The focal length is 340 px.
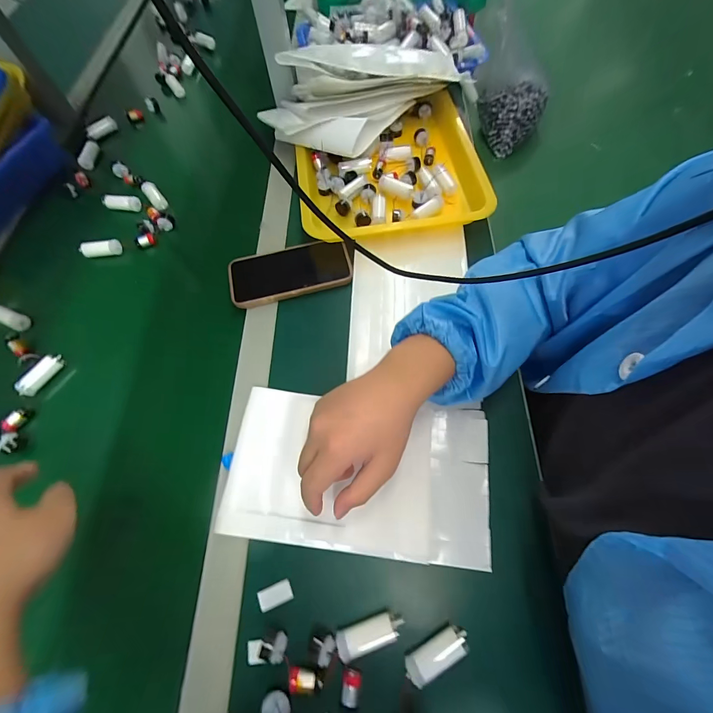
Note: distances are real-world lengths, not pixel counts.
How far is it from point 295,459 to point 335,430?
0.382 feet

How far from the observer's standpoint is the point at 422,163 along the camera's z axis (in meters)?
0.526

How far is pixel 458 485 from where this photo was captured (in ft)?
1.141

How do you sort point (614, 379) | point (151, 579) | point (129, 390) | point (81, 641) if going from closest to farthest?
1. point (614, 379)
2. point (81, 641)
3. point (151, 579)
4. point (129, 390)

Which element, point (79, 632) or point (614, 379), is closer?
point (614, 379)

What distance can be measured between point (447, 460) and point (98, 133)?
0.850 meters

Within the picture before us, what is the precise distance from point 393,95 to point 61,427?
0.673m

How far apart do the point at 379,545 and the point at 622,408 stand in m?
0.239

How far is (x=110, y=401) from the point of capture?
50.2 cm

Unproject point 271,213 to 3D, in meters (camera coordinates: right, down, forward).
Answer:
(-0.125, -0.210, 0.496)

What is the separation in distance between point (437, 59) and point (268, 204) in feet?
1.292

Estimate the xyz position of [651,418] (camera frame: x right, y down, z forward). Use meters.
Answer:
(0.186, 0.039, 0.213)

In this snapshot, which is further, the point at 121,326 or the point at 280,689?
the point at 121,326

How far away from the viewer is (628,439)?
22.7 centimetres

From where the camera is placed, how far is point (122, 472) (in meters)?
0.490

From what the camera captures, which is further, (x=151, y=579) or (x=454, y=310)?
(x=151, y=579)

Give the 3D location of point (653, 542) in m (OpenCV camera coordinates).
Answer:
(0.155, 0.097, 0.175)

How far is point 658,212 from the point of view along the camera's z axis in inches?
9.39

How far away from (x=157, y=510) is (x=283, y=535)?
0.292m

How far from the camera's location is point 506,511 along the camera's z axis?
1.088ft

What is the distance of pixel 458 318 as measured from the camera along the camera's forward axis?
0.320m

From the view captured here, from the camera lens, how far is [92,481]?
459 millimetres

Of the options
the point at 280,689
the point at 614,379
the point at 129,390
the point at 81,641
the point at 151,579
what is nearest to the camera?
the point at 614,379
